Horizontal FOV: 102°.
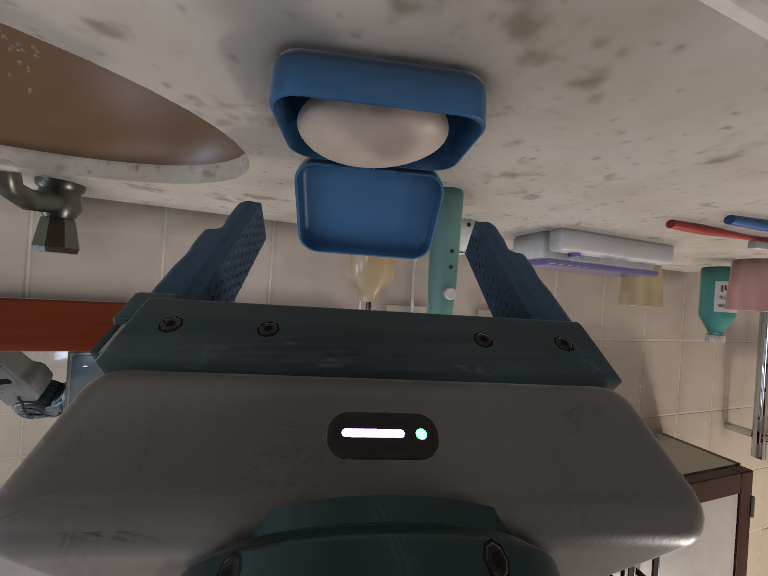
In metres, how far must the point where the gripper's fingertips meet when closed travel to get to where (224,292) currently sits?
0.077

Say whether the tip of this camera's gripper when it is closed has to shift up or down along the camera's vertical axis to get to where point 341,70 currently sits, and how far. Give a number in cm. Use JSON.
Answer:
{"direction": "up", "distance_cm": 6.0}

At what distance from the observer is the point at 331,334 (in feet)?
0.234

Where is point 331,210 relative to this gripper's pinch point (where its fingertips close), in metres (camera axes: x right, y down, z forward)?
(-0.032, -0.027, 0.071)

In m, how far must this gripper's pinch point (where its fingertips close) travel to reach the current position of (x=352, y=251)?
0.083

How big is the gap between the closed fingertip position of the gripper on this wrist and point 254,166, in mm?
174

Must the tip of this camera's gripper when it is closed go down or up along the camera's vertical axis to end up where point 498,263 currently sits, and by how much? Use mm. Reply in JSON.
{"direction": "down", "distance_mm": 20}

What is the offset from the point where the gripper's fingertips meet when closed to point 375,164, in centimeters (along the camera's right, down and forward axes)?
(0.2, -3.9, 1.3)

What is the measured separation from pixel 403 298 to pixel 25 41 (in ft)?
1.786

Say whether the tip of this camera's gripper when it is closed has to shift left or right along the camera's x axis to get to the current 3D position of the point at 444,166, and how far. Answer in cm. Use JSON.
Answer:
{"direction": "right", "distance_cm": 4.5}

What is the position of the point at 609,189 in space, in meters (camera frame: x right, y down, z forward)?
(0.197, -0.086, 0.273)

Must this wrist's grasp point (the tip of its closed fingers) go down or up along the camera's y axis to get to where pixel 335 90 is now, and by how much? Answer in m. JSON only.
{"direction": "up", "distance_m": 0.052}

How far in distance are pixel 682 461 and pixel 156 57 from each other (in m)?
1.067

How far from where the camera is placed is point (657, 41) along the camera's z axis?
0.385 ft

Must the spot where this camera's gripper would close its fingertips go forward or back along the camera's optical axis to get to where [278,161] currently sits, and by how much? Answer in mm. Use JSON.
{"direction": "forward", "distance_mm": 98}

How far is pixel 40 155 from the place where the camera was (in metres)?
0.327

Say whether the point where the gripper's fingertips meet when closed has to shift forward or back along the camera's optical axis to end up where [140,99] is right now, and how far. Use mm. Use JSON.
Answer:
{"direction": "forward", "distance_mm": 166}

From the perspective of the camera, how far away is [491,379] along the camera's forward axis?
0.222 feet

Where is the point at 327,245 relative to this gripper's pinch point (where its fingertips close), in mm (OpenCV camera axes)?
(-37, -3, 83)

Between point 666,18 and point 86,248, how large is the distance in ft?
2.023
